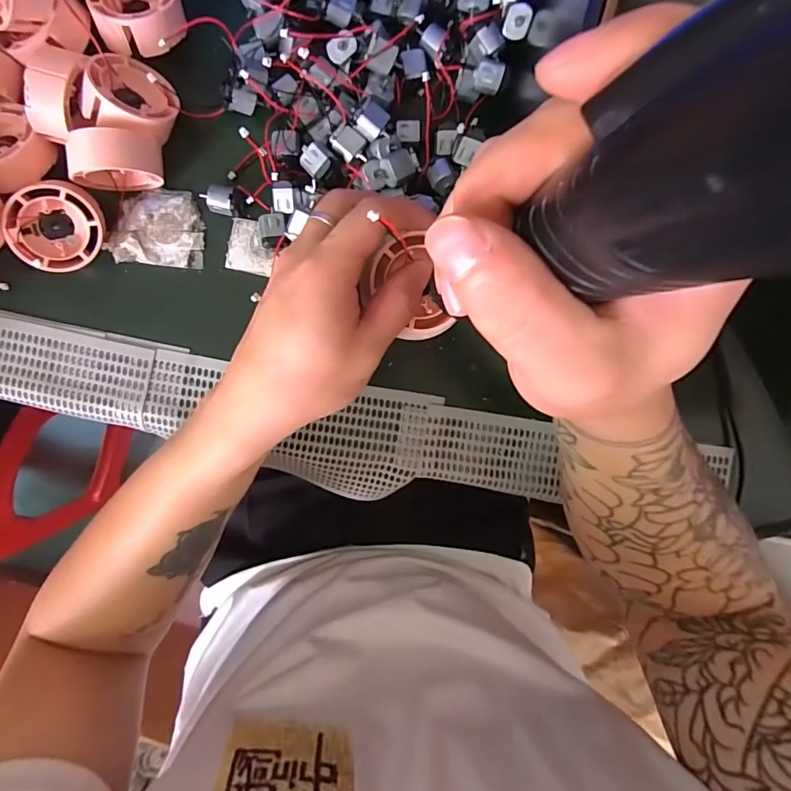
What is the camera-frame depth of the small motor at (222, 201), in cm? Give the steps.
Opposite edges: (199, 194), (248, 206)
Physical size across the view ~ 3.5 cm
Apparent size = sqrt((248 - 199)**2 + (206 - 194)**2) = 50 px
Focal length ~ 480 px
Distance = focal length * physical size / apparent size = 480 * 3.5 / 50 = 33.6 cm
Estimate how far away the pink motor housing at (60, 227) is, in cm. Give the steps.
Opposite edges: (2, 227), (105, 227)
Physical size across the view ~ 6.7 cm
Apparent size = 105 - 2 = 103 px
Distance = focal length * physical size / apparent size = 480 * 6.7 / 103 = 31.2 cm
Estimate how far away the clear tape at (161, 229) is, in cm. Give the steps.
Opposite edges: (105, 245), (204, 245)
Physical size across the view ~ 6.9 cm
Apparent size = 204 - 105 = 99 px
Distance = focal length * physical size / apparent size = 480 * 6.9 / 99 = 33.5 cm
